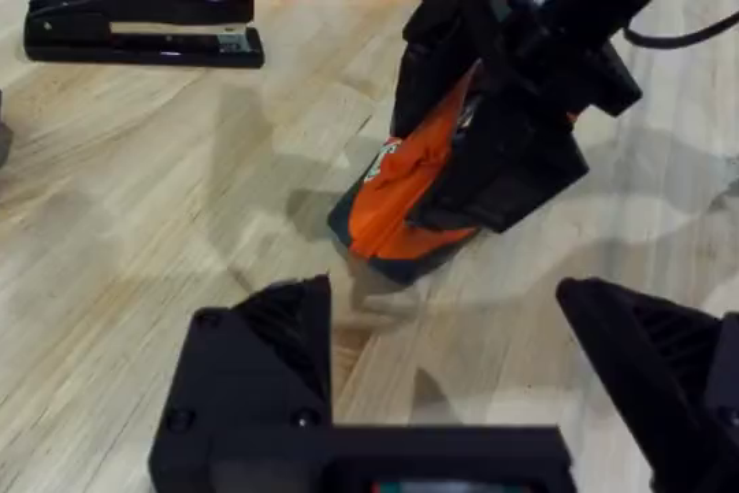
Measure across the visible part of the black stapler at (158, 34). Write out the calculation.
True size ≈ 18.0 cm
Endpoints: (25, 34), (257, 34)
Size in the image = 257 - 25 = 232 px
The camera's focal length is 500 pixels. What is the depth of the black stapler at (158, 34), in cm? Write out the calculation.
Distance = focal length * true size / size in the image = 500 * 18.0 / 232 = 38.8 cm
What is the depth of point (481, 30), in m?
0.218
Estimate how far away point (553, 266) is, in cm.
40.8
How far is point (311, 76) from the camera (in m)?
0.452
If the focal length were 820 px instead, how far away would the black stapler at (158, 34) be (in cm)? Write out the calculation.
Distance = focal length * true size / size in the image = 820 * 18.0 / 232 = 63.6 cm
